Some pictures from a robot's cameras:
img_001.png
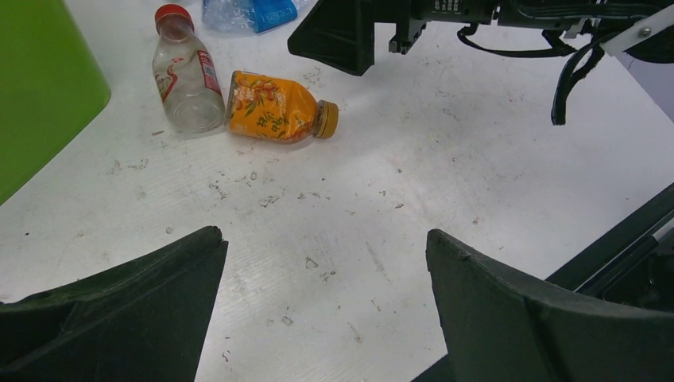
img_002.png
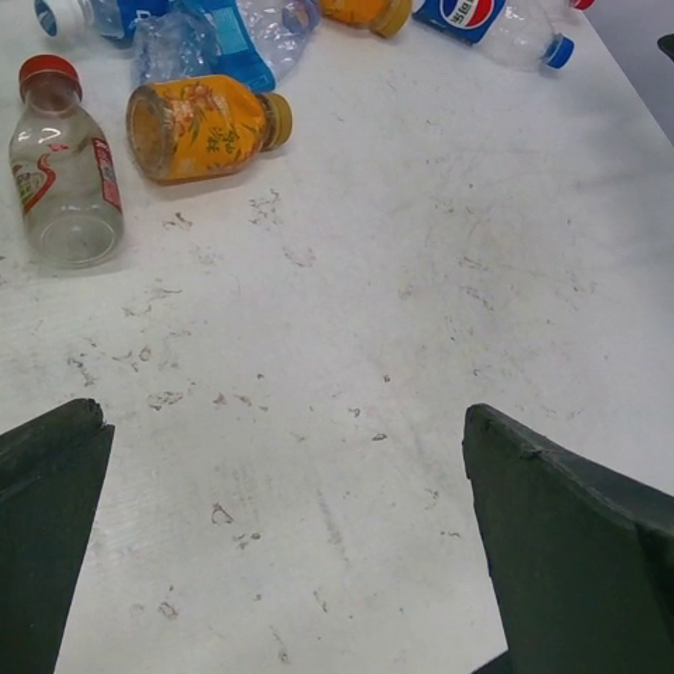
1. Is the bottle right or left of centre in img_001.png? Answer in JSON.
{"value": "left"}
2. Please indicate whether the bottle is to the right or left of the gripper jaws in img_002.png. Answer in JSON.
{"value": "left"}
